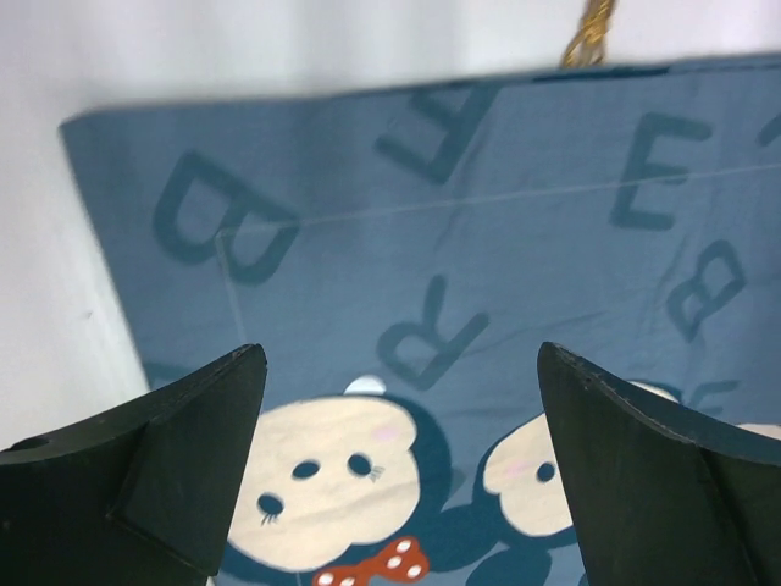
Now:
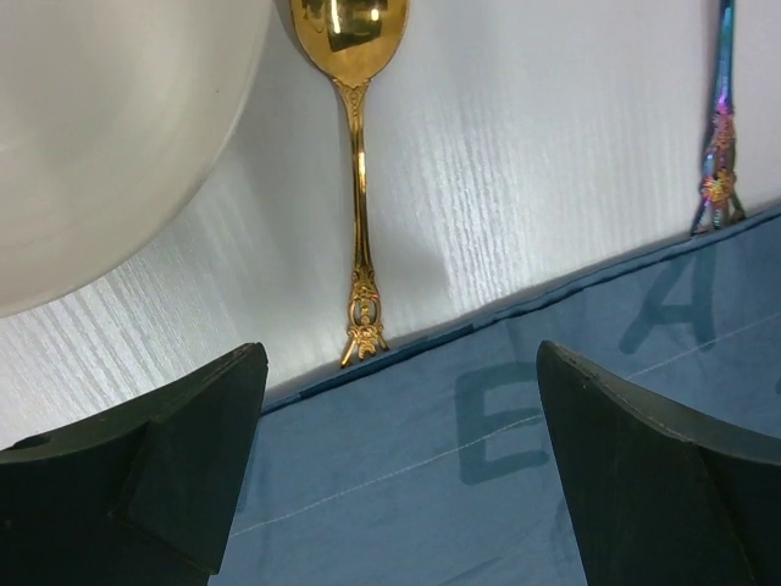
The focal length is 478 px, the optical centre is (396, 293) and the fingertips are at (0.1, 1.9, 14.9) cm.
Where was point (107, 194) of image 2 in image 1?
out of view
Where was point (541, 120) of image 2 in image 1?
out of view
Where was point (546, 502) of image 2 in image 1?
[655, 270]
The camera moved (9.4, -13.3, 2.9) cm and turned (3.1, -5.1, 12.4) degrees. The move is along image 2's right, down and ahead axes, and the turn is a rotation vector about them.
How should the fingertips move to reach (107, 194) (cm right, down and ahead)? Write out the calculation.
Same point in image 1: out of view, so can't triangulate
Depth by eye ≈ 14.4 cm
Right of the camera = (x - centre x) · depth / focal length = (107 - 396) · 14.4 / 478 = -8.7 cm
Down from the camera = (y - centre y) · depth / focal length = (194 - 293) · 14.4 / 478 = -3.0 cm
From the fingertips = (right, down, depth) - fingertips = (-8.7, -3.0, 14.4) - (0.1, 1.9, 14.9) = (-8.8, -4.9, -0.5) cm
Is that point where the fingertips would close? no
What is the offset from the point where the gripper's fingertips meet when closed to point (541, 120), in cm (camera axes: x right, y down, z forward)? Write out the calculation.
Same point in image 1: out of view, so can't triangulate
Depth by eye ≈ 16.7 cm
Right of the camera = (x - centre x) · depth / focal length = (541 - 396) · 16.7 / 478 = 5.1 cm
Down from the camera = (y - centre y) · depth / focal length = (120 - 293) · 16.7 / 478 = -6.0 cm
From the fingertips = (right, down, depth) - fingertips = (5.1, -6.0, 16.7) - (0.1, 1.9, 14.9) = (5.0, -7.9, 1.8) cm
Is that point where the fingertips would close? no
